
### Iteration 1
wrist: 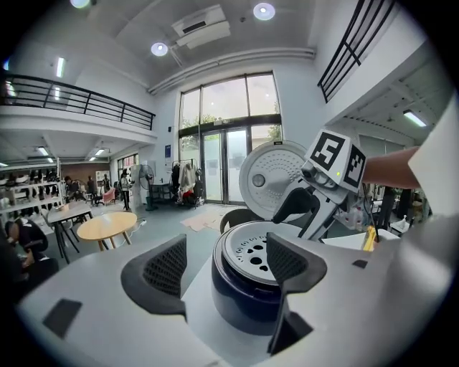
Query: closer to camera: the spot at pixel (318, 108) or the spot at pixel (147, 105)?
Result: spot at pixel (318, 108)
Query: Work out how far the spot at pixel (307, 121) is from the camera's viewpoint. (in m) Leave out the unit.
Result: 2.61
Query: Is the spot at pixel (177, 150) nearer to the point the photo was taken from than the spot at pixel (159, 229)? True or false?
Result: false

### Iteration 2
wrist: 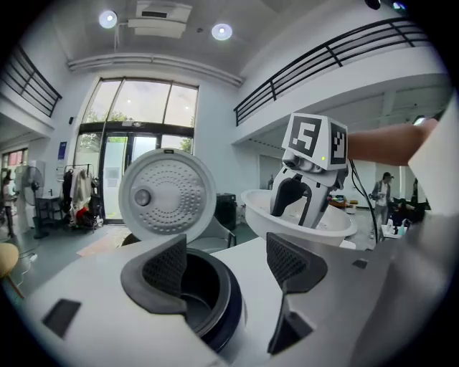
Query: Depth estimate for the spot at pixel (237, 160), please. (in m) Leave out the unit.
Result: 3.98
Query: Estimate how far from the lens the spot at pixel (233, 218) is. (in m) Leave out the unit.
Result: 2.66
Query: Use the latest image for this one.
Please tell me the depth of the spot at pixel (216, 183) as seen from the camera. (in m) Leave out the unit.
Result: 3.56
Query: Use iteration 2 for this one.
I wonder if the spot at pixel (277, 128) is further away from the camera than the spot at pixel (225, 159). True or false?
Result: false
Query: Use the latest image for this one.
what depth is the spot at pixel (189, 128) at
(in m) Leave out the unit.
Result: 3.39
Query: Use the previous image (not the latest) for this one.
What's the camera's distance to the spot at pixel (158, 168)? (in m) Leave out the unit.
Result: 4.40
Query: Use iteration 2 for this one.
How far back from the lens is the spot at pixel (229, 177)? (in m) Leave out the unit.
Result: 3.81
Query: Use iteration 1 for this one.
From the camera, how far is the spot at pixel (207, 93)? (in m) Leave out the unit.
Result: 3.85
